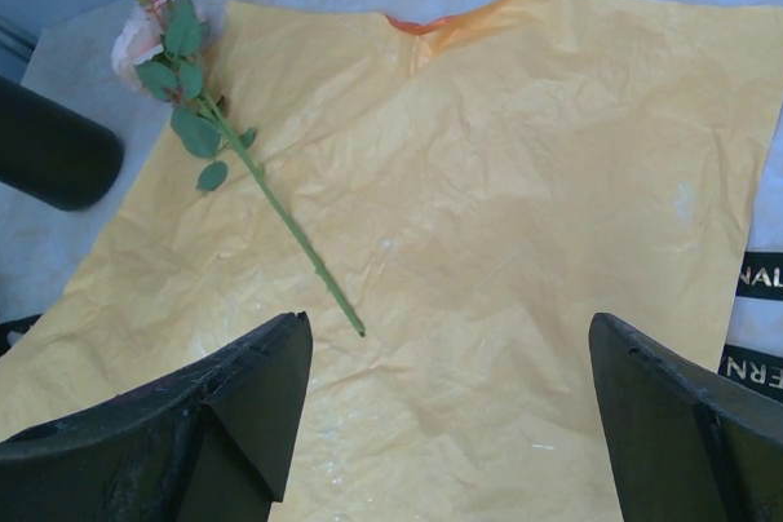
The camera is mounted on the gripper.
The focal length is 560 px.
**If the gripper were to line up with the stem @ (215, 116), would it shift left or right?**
I'd say left.

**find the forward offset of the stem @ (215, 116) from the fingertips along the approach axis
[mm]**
About 342 millimeters, forward only.

